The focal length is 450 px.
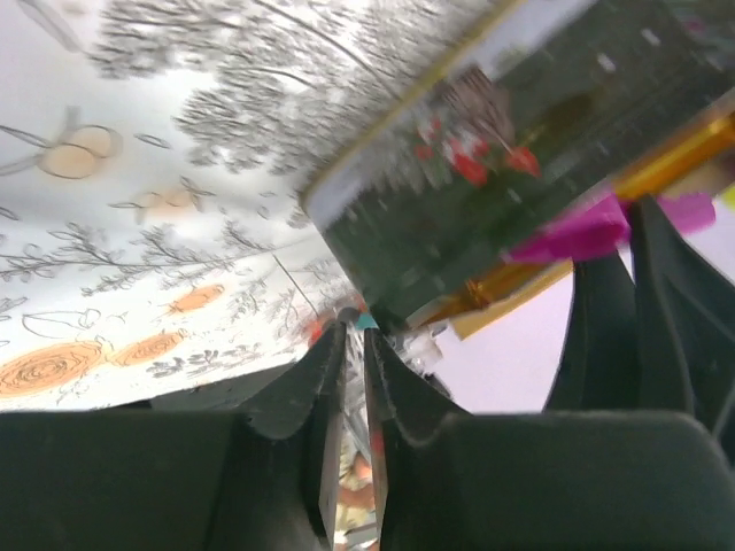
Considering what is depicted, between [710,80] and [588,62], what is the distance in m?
0.028

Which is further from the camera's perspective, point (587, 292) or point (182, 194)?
point (587, 292)

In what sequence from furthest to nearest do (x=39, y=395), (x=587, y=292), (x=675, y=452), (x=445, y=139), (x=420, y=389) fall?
(x=587, y=292) > (x=39, y=395) > (x=445, y=139) > (x=420, y=389) > (x=675, y=452)

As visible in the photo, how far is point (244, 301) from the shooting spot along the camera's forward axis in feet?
0.667

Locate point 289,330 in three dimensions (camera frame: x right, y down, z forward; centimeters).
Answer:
(-4.4, 3.2, 29.1)

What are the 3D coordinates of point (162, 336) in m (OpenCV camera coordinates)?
(-0.083, 0.024, 0.189)

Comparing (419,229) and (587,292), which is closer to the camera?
(419,229)

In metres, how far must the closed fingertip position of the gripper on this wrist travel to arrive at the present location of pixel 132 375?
0.124

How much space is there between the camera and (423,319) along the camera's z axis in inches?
5.50

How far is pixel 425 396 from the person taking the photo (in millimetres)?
87

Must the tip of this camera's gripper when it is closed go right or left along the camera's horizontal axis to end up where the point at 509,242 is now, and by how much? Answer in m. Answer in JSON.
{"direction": "right", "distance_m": 0.044}

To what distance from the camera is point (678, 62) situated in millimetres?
112

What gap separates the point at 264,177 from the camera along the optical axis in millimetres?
129

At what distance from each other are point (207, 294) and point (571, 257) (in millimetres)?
159

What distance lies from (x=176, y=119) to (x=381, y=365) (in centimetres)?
7.0

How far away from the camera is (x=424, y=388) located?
0.092 m

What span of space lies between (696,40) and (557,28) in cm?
3.3

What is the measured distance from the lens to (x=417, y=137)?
0.440ft

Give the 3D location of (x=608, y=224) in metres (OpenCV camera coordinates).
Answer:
(0.099, -0.022, 0.176)

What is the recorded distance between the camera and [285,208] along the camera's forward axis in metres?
0.151

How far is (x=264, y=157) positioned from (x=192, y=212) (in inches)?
1.00

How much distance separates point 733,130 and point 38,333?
32.3 cm

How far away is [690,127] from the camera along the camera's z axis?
0.373 ft

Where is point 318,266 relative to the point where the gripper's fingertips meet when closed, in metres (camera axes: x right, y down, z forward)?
(-0.018, -0.024, 0.068)

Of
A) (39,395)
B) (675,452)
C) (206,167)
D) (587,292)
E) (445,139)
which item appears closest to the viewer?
(675,452)

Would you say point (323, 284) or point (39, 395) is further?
point (323, 284)

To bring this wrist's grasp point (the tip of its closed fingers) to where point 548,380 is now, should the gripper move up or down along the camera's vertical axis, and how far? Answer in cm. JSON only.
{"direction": "down", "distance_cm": 18.6}
